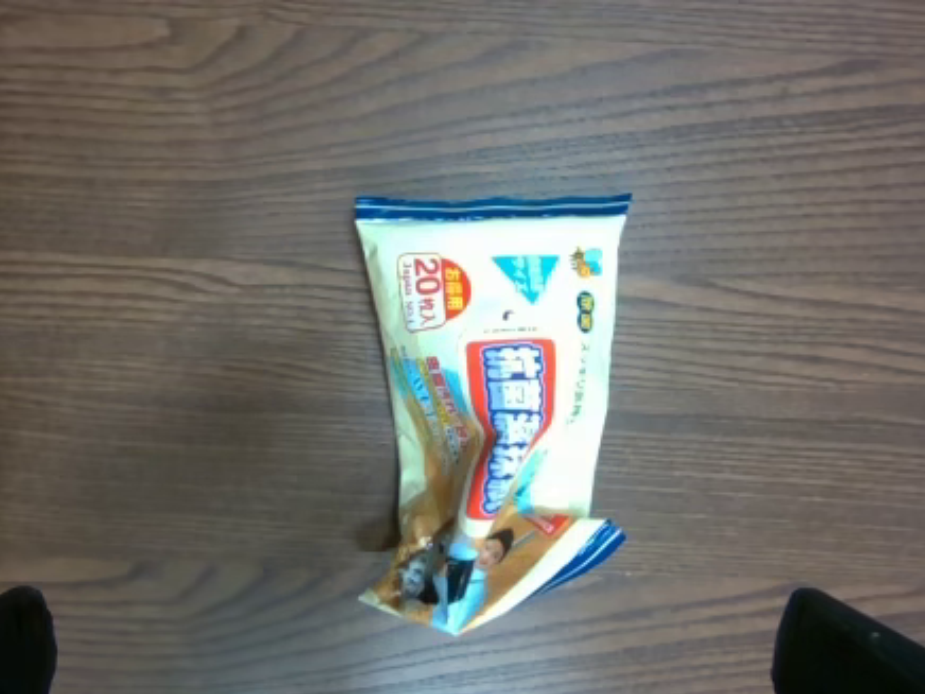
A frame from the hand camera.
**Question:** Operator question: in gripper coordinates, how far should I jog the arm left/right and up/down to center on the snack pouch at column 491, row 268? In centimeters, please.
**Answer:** 4.3 centimeters right; 2.3 centimeters down

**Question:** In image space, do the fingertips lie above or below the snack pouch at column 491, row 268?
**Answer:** below

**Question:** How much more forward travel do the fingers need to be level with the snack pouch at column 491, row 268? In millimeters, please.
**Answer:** 248 millimeters

